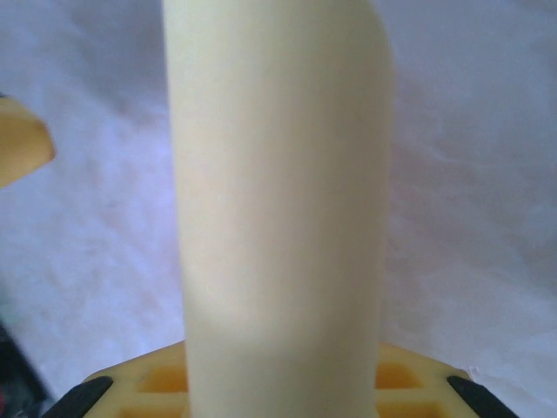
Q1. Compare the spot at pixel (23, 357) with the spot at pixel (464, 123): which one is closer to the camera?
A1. The spot at pixel (464, 123).

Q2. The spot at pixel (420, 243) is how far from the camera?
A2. 13.9 centimeters.

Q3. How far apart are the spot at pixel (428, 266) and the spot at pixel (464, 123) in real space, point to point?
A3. 5.7 centimeters.

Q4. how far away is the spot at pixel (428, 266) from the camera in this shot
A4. 13.8 centimeters.

